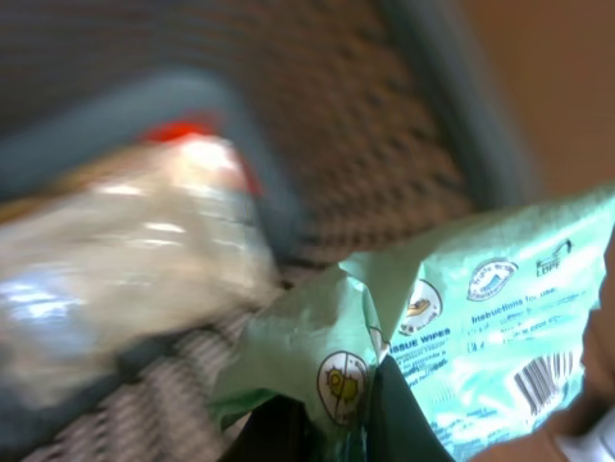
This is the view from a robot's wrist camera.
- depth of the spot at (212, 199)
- 15.5 in.
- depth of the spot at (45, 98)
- 13.0 in.
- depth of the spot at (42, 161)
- 14.4 in.
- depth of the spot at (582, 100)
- 19.6 in.
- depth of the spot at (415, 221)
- 12.1 in.
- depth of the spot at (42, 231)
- 13.0 in.
